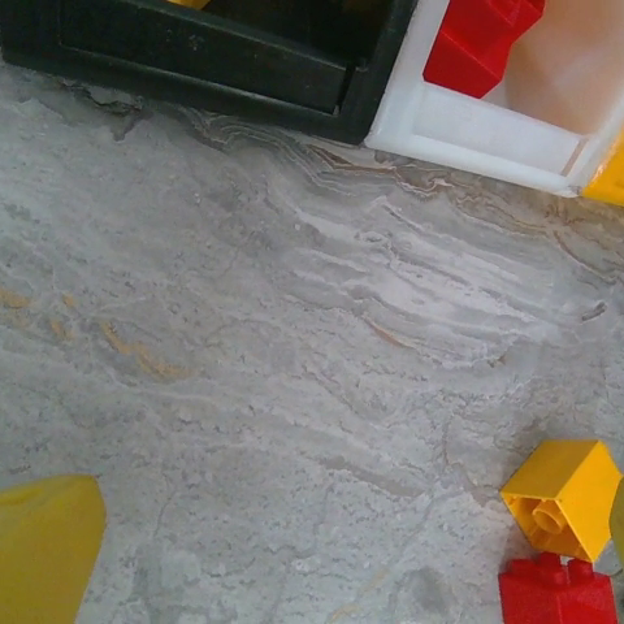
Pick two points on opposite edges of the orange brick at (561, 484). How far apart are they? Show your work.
True size ≈ 4.9 cm
Endpoints: (548, 552), (570, 440)
Size in pixels = sqrt((570 - 548)^2 + (552 - 440)^2) = 114 px
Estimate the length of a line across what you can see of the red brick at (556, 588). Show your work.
True size ≈ 4.4 cm
Endpoints: (499, 588), (612, 588)
Size in pixels = 612 - 499 = 113 px
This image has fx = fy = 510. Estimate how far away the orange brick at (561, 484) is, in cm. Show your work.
Distance = focal length * true size / size in pixels = 510 * 4.9 / 114 = 21.9 cm
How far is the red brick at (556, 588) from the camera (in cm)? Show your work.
Distance = focal length * true size / size in pixels = 510 * 4.4 / 113 = 19.9 cm
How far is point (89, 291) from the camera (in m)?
0.17
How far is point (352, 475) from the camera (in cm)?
19.6
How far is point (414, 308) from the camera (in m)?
0.23
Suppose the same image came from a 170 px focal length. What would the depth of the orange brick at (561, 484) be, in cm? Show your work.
Distance = focal length * true size / size in pixels = 170 * 4.9 / 114 = 7.3 cm
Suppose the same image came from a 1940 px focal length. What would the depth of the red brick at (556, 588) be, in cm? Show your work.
Distance = focal length * true size / size in pixels = 1940 * 4.4 / 113 = 75.5 cm
